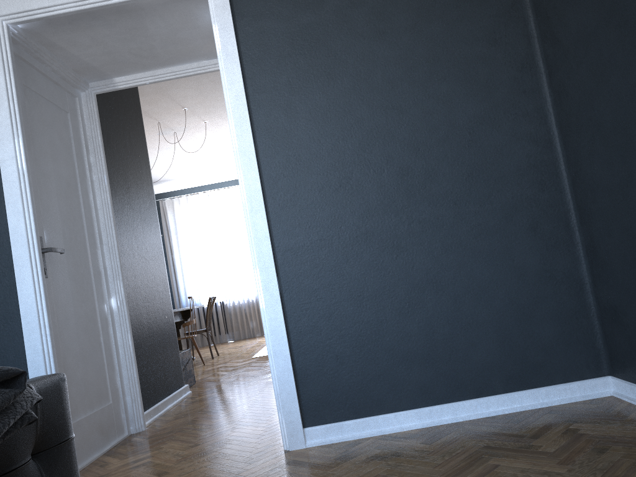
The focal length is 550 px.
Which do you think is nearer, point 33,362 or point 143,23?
point 33,362

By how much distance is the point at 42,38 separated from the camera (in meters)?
2.92

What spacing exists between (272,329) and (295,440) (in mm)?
494

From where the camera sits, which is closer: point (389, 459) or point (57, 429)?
point (57, 429)

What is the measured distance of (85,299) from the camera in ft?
10.3

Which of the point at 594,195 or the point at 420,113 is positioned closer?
the point at 594,195

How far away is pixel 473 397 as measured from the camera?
242 centimetres

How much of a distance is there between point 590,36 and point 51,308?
2.67 m

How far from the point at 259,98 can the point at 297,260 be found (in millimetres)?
772

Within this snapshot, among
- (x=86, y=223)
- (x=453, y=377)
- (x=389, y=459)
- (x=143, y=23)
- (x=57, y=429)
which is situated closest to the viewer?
(x=57, y=429)

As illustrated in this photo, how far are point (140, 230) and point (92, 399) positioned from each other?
151cm

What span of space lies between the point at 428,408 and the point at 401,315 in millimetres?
420

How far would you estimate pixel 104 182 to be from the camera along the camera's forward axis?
138 inches

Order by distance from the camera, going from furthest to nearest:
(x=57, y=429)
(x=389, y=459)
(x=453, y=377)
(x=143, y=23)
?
(x=143, y=23) → (x=453, y=377) → (x=389, y=459) → (x=57, y=429)

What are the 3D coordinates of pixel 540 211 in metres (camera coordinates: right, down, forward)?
(0.99, -0.16, 2.47)

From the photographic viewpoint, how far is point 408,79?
2528 mm

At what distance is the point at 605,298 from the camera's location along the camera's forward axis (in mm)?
2319

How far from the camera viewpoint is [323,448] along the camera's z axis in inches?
92.5

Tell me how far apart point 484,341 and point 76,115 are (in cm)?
275

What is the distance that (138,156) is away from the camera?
444 cm

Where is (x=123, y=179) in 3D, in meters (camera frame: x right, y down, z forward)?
(-1.41, -0.50, 4.01)

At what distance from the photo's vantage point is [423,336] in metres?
2.45

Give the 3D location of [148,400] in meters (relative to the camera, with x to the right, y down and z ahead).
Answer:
(-1.15, 1.04, 3.73)
